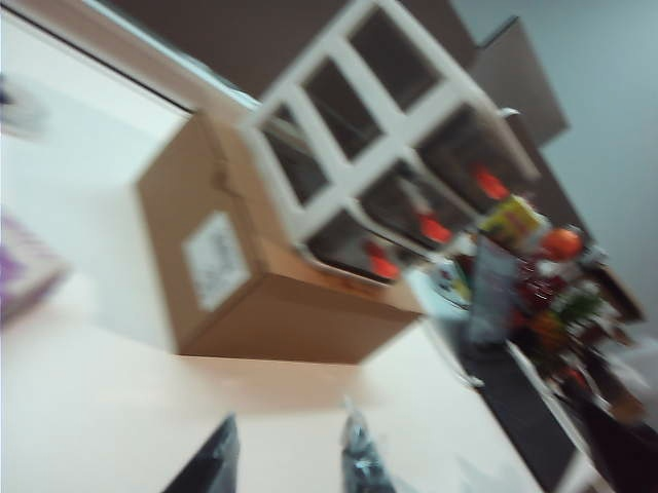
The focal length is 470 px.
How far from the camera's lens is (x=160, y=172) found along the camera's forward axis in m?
0.37

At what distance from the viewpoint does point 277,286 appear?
0.30 meters

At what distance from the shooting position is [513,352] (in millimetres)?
972

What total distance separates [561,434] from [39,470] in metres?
0.87

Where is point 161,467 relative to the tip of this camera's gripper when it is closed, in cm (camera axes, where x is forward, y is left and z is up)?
(15.7, 8.5, -8.0)

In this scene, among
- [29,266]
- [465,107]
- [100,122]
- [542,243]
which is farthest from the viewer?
[542,243]

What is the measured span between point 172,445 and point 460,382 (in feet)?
1.66

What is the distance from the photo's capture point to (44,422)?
0.22m

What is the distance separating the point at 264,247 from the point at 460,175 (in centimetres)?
14.4

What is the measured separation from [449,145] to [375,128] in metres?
0.06

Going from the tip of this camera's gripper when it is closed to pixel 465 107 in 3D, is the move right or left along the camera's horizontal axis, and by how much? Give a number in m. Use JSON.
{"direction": "right", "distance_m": 0.085}

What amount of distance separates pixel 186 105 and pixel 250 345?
367mm

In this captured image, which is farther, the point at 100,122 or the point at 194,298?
the point at 100,122

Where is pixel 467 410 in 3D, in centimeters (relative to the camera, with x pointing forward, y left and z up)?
(63.4, -17.5, -22.0)

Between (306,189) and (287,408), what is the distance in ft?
0.55

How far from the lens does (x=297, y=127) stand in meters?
0.36

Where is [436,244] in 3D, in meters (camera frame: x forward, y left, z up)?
(0.386, -0.082, 0.002)

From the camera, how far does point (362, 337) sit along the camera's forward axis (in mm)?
431

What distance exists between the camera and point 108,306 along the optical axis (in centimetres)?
29.4

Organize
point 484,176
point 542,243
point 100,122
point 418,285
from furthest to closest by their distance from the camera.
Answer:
point 542,243
point 418,285
point 100,122
point 484,176

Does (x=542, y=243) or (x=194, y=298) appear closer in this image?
(x=194, y=298)

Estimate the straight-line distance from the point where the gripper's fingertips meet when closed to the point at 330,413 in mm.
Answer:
319

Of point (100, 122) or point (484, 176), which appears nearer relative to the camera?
point (484, 176)

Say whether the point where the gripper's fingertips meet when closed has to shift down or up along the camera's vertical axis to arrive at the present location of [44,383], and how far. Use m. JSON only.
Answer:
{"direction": "down", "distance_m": 0.030}

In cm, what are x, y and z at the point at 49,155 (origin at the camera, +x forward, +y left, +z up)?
(34.1, 20.9, 6.7)

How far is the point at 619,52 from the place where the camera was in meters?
1.58

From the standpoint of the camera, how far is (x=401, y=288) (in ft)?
1.51
